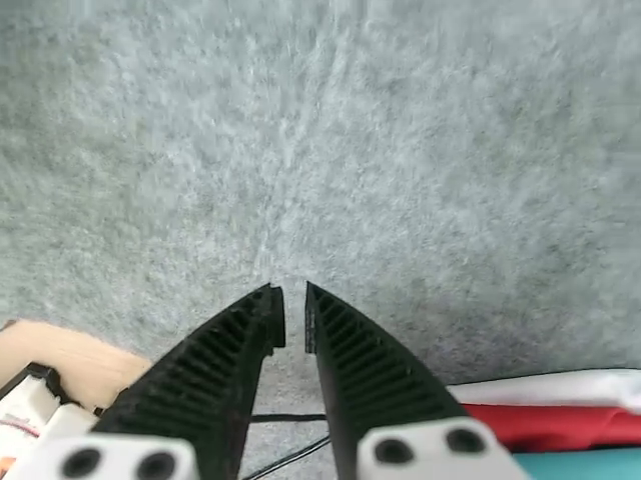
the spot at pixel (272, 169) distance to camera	7.2 in
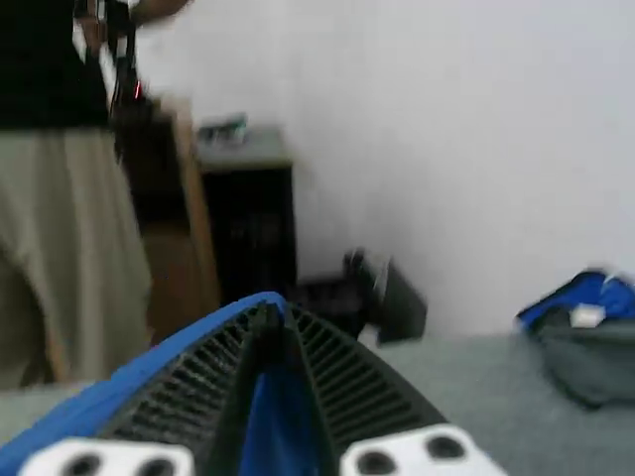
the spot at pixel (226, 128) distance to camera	54.7 in
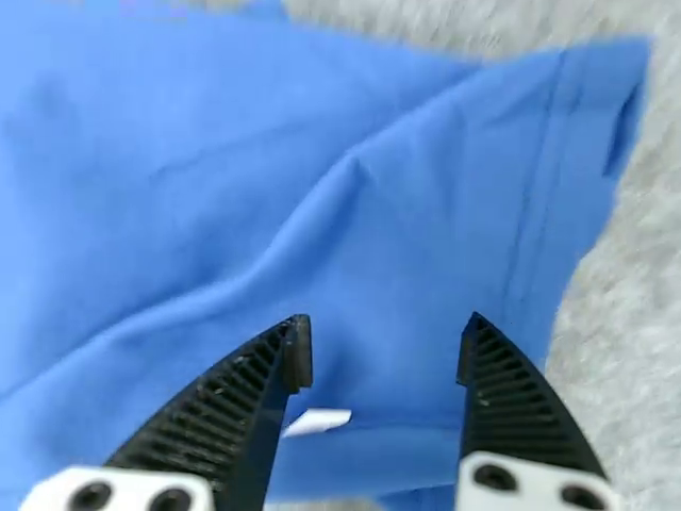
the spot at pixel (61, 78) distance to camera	5.8 in
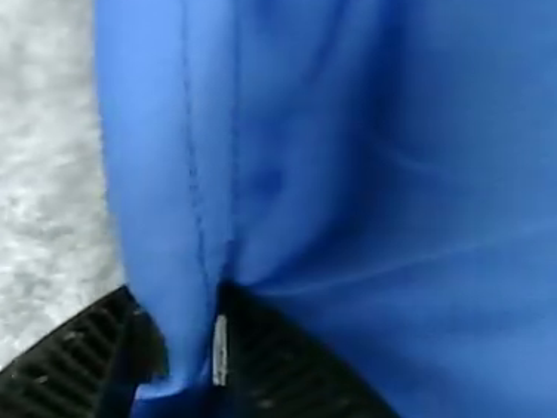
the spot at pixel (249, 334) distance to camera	4.2 in
